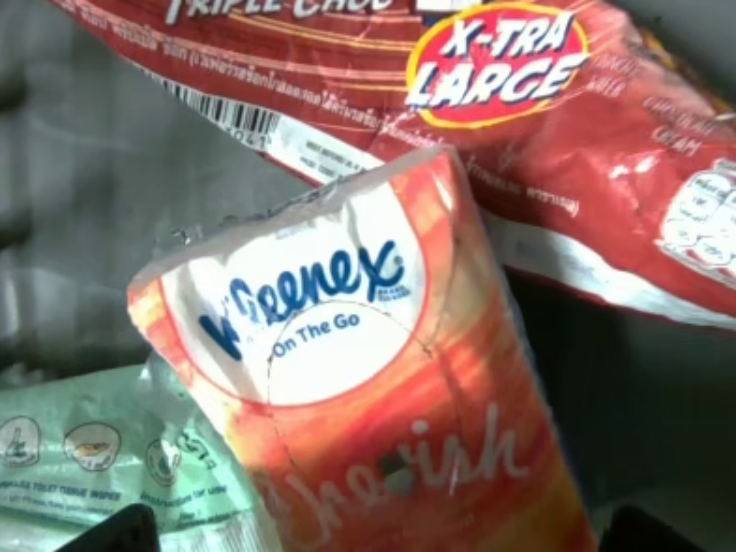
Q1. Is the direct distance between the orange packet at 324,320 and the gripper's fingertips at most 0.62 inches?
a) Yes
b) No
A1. b

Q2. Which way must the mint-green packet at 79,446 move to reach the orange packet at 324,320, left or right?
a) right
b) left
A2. a

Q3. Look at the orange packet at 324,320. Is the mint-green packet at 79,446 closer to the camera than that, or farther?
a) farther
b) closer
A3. a

